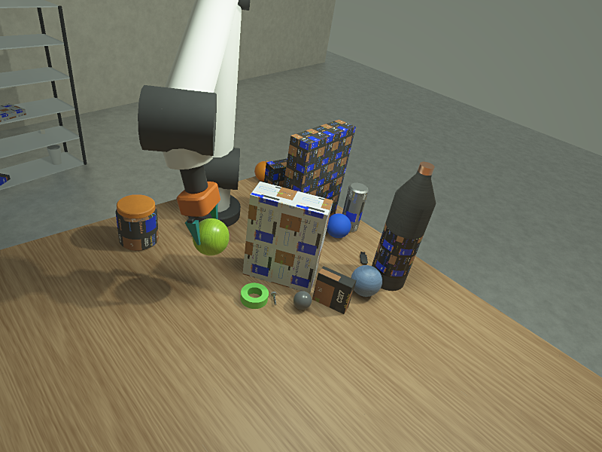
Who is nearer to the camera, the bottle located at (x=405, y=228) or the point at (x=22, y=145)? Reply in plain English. Between the bottle located at (x=405, y=228) and the point at (x=22, y=145), the one more in the foreground is the bottle located at (x=405, y=228).
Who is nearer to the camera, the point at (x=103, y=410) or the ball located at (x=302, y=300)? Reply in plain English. Between the point at (x=103, y=410) and the ball located at (x=302, y=300), the one more in the foreground is the point at (x=103, y=410).
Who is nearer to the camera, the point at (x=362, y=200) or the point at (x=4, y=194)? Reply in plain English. Between the point at (x=362, y=200) and the point at (x=4, y=194), the one more in the foreground is the point at (x=362, y=200).
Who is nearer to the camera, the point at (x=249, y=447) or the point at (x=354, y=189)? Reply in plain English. Between the point at (x=249, y=447) and the point at (x=354, y=189), the one more in the foreground is the point at (x=249, y=447).
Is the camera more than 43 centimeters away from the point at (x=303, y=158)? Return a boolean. true
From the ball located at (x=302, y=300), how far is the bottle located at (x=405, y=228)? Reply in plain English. Measured point to point, the ball located at (x=302, y=300) and the bottle located at (x=405, y=228) are 26.6 centimeters apart.
